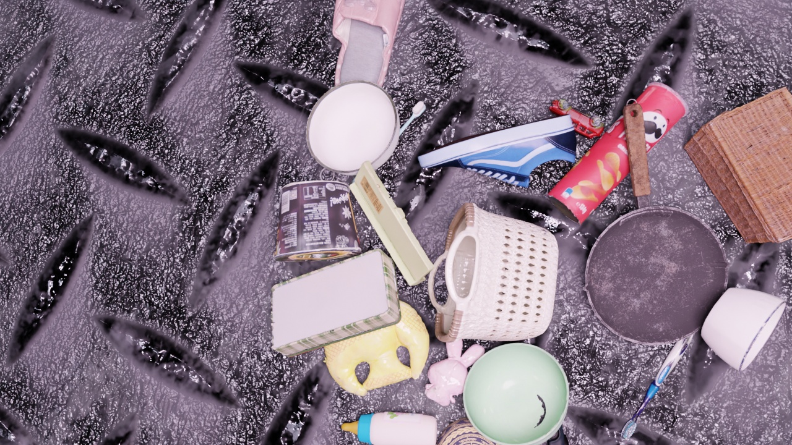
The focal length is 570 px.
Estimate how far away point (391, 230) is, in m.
0.840
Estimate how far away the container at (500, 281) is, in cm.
78.6
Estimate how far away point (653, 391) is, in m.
0.827
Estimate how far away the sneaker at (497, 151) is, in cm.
87.9
